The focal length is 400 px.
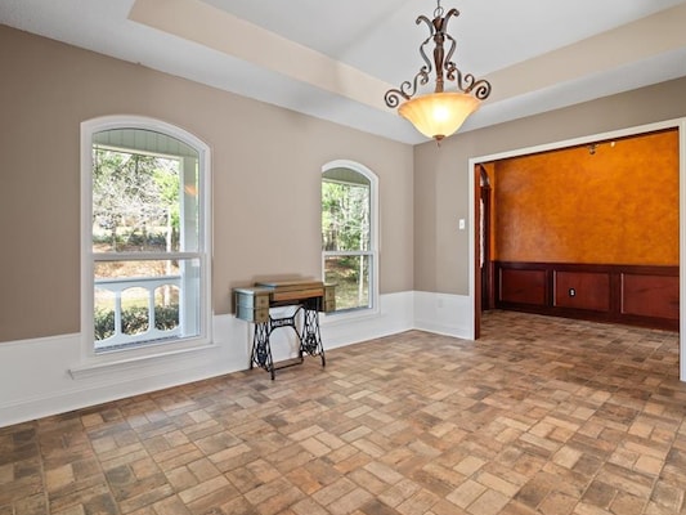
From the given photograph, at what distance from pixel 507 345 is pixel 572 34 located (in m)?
3.35

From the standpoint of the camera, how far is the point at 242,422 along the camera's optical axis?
2.86m

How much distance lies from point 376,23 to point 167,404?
3.45m

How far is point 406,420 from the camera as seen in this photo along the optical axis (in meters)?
2.80

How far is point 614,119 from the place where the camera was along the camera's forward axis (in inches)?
149

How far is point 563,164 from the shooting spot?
258 inches

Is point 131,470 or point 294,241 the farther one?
point 294,241

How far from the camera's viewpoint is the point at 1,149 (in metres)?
2.91

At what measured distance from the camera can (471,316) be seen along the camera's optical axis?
511 cm

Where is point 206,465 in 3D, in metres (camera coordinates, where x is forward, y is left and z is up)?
(2.32, 0.76, -1.17)

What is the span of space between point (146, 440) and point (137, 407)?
2.07ft

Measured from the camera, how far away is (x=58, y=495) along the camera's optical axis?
6.90 feet

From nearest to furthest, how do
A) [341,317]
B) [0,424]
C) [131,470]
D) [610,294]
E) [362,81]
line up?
1. [131,470]
2. [0,424]
3. [362,81]
4. [341,317]
5. [610,294]

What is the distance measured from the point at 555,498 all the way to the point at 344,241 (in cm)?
364

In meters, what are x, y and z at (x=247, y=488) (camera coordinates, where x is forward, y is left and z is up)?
(2.09, 0.48, -1.18)

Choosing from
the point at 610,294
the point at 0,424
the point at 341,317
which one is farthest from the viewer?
the point at 610,294

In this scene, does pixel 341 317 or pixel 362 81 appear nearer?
pixel 362 81

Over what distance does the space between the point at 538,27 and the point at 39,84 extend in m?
3.87

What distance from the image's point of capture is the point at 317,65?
3.77 meters

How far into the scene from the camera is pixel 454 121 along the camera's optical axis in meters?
2.75

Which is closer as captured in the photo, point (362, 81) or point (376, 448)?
point (376, 448)

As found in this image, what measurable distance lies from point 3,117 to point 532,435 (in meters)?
4.15

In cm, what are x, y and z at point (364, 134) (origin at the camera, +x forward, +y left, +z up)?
(519, -30, 161)
